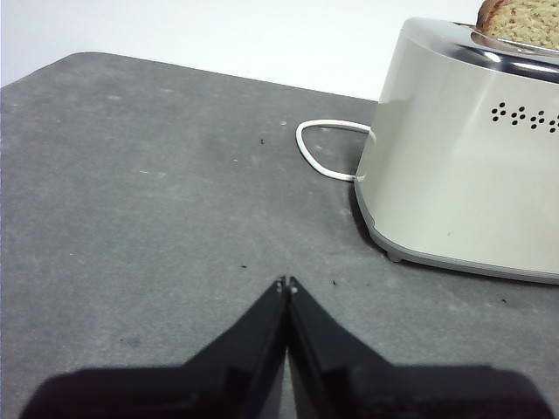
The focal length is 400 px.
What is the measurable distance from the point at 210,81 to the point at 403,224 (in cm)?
49.3

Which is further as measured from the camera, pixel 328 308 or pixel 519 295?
pixel 519 295

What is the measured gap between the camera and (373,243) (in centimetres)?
36.9

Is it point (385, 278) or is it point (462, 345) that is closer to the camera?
point (462, 345)

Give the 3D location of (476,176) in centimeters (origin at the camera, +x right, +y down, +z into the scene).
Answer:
(13.7, -2.4, 28.6)

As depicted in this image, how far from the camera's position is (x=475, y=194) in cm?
29.4

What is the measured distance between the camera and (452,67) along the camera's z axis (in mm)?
260

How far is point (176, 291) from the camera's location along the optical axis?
28.5cm

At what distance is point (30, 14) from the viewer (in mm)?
683

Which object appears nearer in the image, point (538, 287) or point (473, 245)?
point (473, 245)

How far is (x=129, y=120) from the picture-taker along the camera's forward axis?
1.651 ft

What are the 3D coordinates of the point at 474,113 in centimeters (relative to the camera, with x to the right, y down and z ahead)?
(12.4, -6.4, 26.3)

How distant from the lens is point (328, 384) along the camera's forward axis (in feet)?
0.216

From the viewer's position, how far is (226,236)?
1.128 ft

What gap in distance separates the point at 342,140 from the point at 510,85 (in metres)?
0.324

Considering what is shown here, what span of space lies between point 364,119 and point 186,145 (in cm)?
32.3

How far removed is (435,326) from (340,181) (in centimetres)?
21.0
